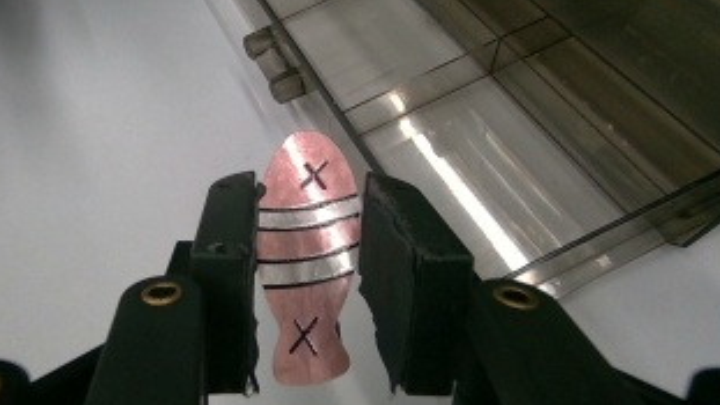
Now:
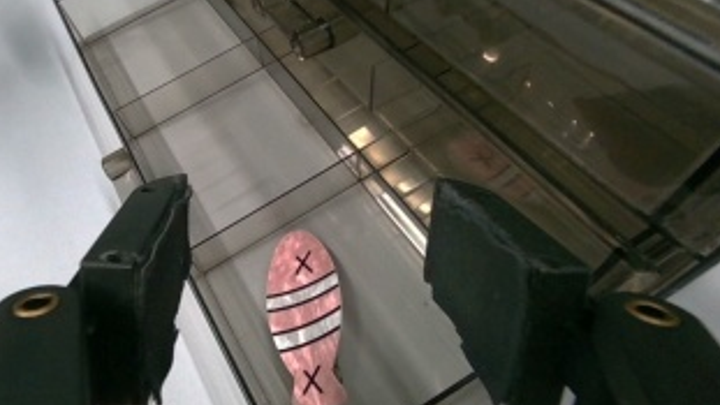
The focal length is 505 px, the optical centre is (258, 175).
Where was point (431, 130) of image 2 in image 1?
[601, 2]
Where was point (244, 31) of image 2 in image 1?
out of view
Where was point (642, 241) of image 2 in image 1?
on the gripper
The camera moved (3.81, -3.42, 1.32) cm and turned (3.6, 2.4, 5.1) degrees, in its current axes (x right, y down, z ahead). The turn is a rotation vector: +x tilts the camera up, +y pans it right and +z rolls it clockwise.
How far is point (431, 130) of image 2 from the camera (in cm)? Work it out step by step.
Match in image 1: (601, 2)
Lens distortion: small
Corrected for the turn = (601, 2) rotated by (-3.6, -2.4, -5.1) degrees = (550, 13)
Shift in x = 550 − 431 = 119 px
Pixels from centre = 550 − 258 = 292 px
Depth = (focal length × move right − pixels from centre × move ahead) ÷ shift = (505 × 3.81 − 292 × 1.32) ÷ 119 = (1924.05 − 385.44) ÷ 119 = 1538.61 ÷ 119 = 12.9 cm
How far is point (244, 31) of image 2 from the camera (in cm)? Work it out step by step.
Match in image 1: out of view, so can't triangulate
Depth ≈ 22.3 cm
